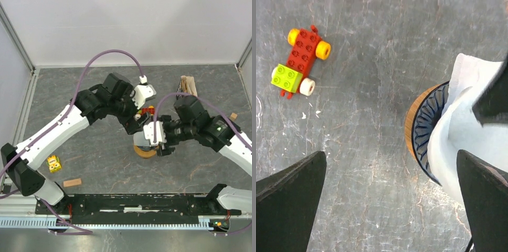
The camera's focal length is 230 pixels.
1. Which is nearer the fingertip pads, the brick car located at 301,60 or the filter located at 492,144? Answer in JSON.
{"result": "filter"}
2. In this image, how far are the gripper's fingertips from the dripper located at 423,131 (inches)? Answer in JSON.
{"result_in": 2.0}
